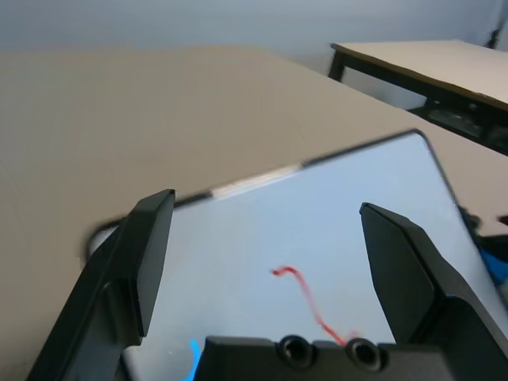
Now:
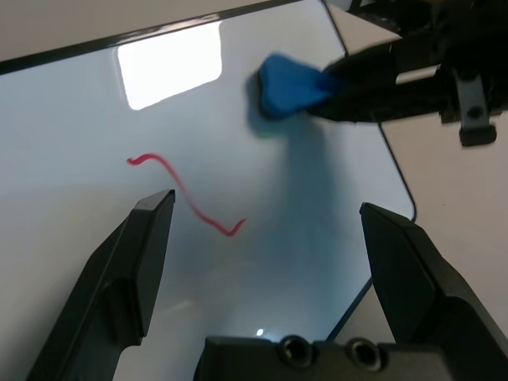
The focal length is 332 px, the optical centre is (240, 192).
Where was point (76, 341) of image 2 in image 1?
on the gripper
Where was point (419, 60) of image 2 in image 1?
out of view
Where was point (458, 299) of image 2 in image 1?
on the gripper
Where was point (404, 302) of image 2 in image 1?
on the gripper
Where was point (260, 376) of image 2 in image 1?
on the gripper
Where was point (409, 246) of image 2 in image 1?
on the gripper
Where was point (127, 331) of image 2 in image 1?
on the gripper
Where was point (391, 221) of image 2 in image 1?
on the gripper
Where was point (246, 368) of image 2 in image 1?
on the gripper
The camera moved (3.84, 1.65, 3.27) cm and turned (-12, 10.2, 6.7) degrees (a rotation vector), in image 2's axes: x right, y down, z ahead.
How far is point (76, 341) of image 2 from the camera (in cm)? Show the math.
In image 1: it moves with the camera, so can't triangulate
Depth ≈ 6.3 cm
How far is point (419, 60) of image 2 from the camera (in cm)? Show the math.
In image 1: out of view, so can't triangulate
Depth ≈ 18.3 cm
